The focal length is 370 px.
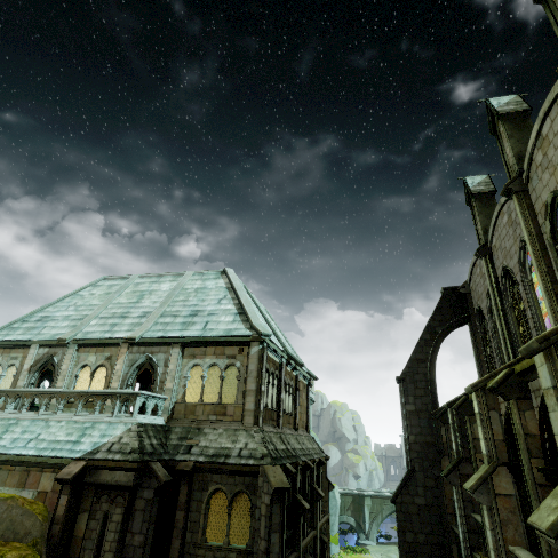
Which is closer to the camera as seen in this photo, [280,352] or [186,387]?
[186,387]

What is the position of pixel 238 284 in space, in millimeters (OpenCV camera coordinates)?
(-2590, 214, 23841)

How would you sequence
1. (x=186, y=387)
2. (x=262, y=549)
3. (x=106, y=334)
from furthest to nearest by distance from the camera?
(x=106, y=334), (x=186, y=387), (x=262, y=549)

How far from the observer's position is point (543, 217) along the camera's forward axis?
13.1 metres

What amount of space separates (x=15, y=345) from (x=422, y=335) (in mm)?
25122

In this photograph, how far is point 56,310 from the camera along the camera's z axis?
25451 millimetres

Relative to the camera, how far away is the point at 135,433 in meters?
15.8

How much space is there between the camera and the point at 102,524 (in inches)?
571

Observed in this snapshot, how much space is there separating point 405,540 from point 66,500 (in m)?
16.8

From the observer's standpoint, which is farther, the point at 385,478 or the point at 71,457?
the point at 385,478

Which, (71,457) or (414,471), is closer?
(71,457)

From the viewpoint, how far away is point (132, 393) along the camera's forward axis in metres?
17.1

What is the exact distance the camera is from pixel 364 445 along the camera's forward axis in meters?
81.5

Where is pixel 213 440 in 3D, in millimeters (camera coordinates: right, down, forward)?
(-2886, 7062, 17111)

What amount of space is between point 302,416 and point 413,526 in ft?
30.7

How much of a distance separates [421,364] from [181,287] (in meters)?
16.3

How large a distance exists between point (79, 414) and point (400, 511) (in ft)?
57.1

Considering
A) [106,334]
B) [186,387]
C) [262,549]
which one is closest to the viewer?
[262,549]

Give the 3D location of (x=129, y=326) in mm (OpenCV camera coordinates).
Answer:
(-8620, 2624, 21871)

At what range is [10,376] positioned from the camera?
25.4 meters

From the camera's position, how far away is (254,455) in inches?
630

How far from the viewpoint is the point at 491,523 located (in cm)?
1076

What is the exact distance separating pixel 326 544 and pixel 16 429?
19.3 meters
